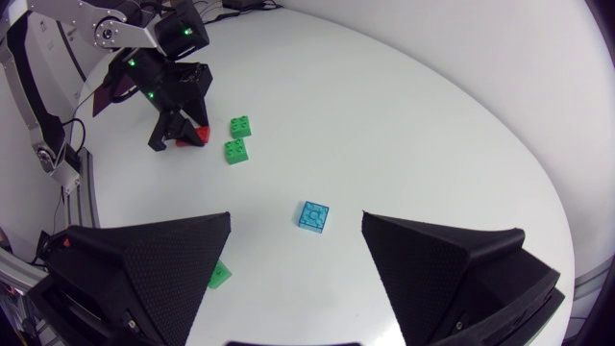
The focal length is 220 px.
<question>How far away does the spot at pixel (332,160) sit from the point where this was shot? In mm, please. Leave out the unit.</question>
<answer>334</answer>
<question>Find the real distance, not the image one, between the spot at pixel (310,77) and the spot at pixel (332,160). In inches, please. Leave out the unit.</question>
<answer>8.9</answer>
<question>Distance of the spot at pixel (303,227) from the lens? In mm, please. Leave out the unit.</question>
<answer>270</answer>
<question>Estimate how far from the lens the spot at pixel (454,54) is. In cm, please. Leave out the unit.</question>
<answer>43.3</answer>
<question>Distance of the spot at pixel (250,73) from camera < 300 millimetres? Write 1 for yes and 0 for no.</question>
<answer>0</answer>
